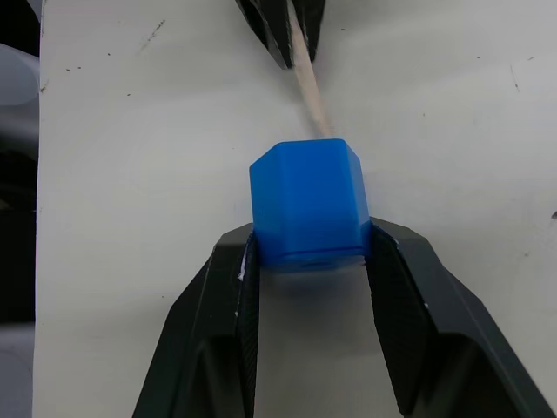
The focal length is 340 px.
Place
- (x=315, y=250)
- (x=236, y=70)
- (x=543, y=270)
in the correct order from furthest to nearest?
1. (x=236, y=70)
2. (x=543, y=270)
3. (x=315, y=250)

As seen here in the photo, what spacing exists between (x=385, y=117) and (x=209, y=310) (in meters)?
0.087

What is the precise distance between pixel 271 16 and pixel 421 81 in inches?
2.28

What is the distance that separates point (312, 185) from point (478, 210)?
59 mm

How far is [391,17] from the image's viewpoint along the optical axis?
0.422ft

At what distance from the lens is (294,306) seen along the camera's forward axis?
95 millimetres

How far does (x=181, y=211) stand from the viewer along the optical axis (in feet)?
0.352

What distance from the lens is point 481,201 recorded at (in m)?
0.105

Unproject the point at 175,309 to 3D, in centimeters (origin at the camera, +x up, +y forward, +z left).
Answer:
(-2.0, 6.5, 2.0)

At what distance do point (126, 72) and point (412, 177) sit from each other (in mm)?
108

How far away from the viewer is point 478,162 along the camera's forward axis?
0.360 feet

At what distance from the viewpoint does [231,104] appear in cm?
11.9

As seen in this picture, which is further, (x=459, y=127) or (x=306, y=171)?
(x=459, y=127)

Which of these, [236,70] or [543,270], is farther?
[236,70]

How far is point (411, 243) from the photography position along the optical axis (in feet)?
0.242

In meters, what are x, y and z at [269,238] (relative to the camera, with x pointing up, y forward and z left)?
(-0.008, 0.084, 0.002)

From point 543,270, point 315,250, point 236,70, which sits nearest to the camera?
point 315,250

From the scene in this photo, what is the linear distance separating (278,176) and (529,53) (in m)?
0.112

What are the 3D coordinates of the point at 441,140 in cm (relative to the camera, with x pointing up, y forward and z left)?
(2.2, 11.2, -5.4)

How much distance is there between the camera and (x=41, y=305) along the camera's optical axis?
0.327 ft

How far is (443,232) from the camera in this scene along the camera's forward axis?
0.103 meters

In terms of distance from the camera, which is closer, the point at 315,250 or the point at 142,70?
the point at 315,250

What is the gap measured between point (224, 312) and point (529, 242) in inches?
3.72
